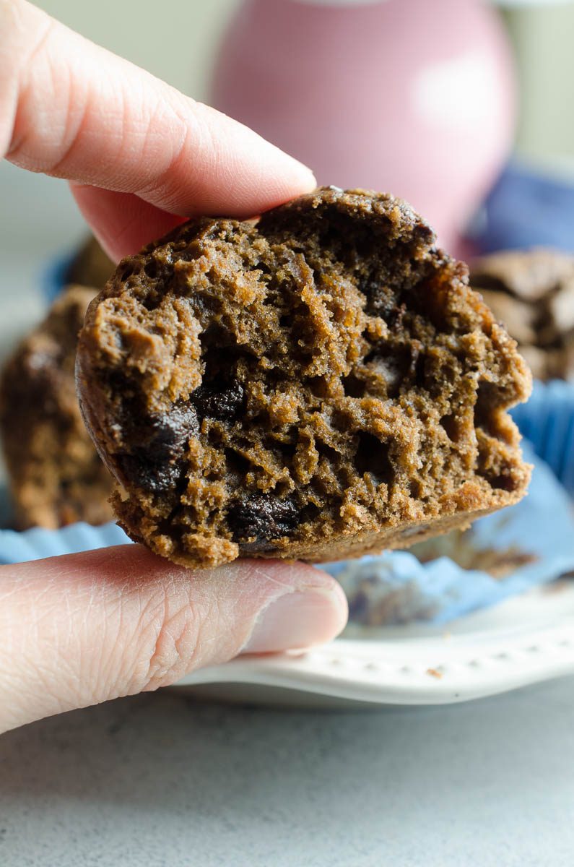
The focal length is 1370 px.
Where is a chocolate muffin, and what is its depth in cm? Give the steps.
Location: (298, 385)
Edges: (80, 385), (527, 389)
Size in pixels = √((527 − 80)² + (389 − 385)²) = 447 px
Real size ≈ 6.2 cm
Depth = focal length × real size / size in pixels = 1370 × 6.2 / 447 = 19.0 cm
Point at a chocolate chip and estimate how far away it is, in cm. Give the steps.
Location: (160, 449)
Edges: (137, 485), (189, 404)
Size in pixels = √((189 − 137)² + (485 − 404)²) = 96 px
Real size ≈ 1.3 cm
Depth = focal length × real size / size in pixels = 1370 × 1.3 / 96 = 18.6 cm
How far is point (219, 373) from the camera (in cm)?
18.9
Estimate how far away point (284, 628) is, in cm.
20.9
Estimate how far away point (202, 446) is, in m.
0.185
